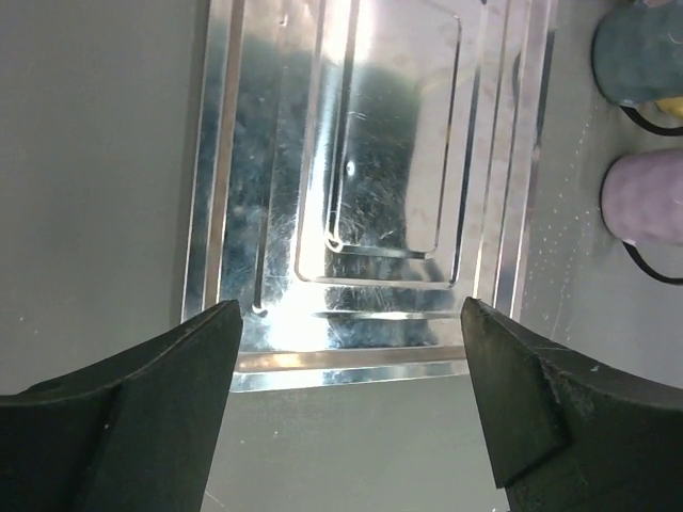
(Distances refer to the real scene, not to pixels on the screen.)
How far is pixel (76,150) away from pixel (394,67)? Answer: Straight line: 19.6 cm.
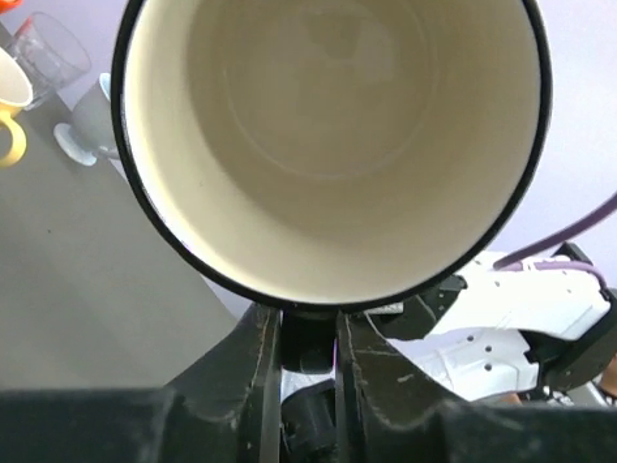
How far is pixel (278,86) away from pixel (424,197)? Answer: Straight line: 4.8 cm.
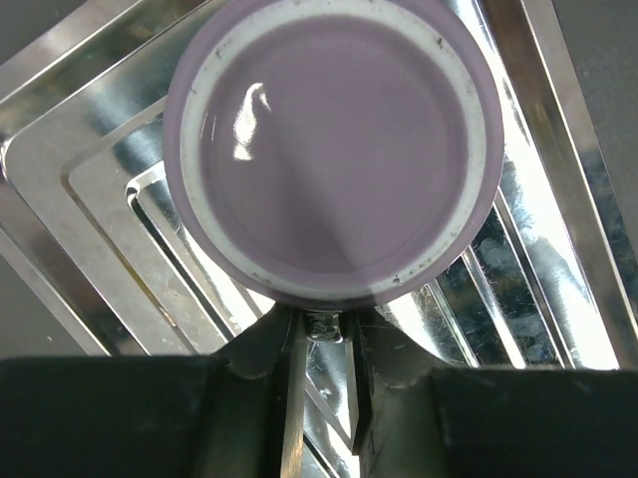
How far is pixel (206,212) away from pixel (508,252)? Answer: Straight line: 14.9 cm.
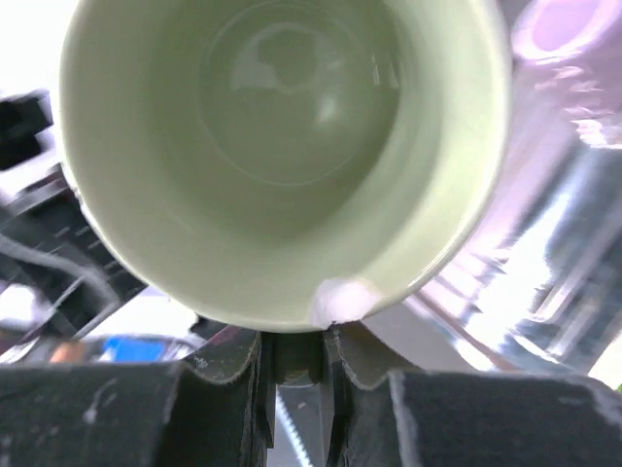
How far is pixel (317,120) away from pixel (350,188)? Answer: Straight line: 3.2 cm.
